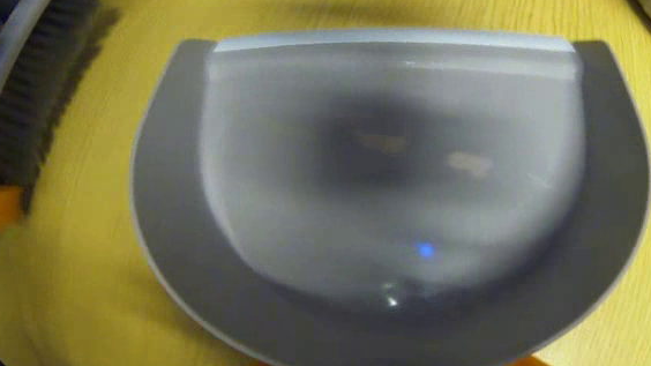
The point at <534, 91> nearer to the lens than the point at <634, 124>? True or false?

false

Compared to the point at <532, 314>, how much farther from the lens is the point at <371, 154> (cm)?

~4.8 centimeters

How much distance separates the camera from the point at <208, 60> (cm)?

~17.1 centimeters

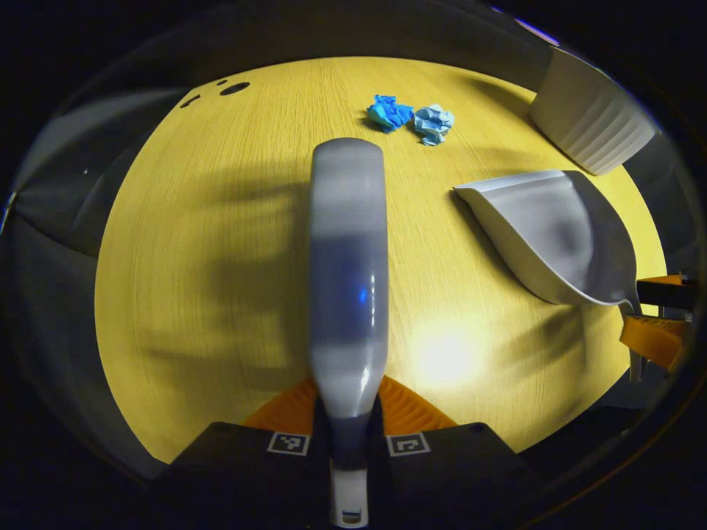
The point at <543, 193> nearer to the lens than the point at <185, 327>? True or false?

false

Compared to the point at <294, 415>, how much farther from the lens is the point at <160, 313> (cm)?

~5.0 centimeters

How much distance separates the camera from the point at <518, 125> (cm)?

~22.5 centimeters

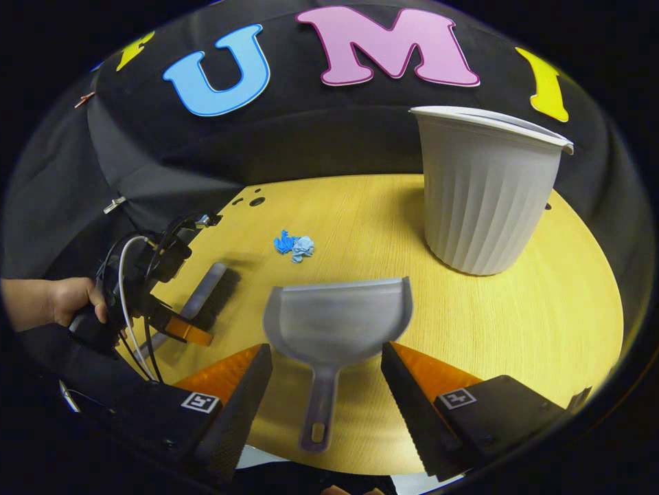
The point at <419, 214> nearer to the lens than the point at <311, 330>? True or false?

false

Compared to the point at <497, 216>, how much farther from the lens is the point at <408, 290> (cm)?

~8.5 centimeters

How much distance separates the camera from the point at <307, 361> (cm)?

~23.6 centimeters

